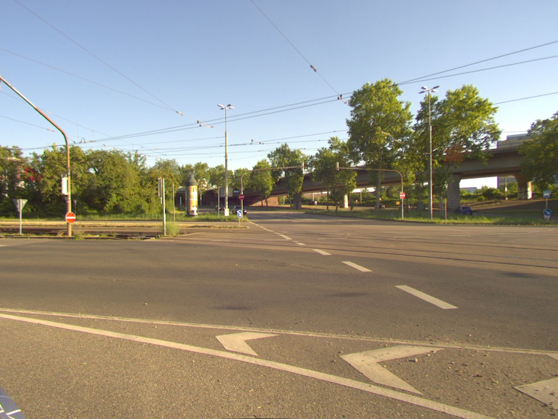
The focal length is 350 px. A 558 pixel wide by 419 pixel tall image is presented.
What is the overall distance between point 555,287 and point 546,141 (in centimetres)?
6118

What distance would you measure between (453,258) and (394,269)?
9.48 feet

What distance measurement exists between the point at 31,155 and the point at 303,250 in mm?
68630

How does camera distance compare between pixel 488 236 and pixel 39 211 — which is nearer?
pixel 488 236

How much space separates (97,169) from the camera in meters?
55.6

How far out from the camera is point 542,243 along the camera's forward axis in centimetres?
1461

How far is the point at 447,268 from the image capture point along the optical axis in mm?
8353

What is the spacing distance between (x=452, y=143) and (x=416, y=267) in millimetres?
46760

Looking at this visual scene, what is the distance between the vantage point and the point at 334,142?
54.3 m

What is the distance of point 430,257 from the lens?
10614mm

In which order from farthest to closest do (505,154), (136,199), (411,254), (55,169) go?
(505,154) → (136,199) → (55,169) → (411,254)

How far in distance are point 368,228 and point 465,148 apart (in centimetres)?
2600

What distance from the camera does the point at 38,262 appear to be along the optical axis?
9.86m

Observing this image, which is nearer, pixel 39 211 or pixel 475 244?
pixel 475 244

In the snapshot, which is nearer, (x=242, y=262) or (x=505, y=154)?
(x=242, y=262)

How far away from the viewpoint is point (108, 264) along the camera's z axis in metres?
9.37

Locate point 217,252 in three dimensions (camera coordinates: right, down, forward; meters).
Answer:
(-2.07, 1.42, 11.63)

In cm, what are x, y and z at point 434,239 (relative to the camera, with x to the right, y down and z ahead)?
(724, 136, 1670)

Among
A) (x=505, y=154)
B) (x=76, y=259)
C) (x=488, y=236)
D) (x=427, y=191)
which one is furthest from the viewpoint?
(x=505, y=154)

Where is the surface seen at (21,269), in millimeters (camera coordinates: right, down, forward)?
(-6740, 1512, 8757)

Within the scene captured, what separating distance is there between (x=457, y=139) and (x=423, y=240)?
36.1m

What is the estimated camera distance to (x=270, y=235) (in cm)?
1940

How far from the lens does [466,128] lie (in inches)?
1930
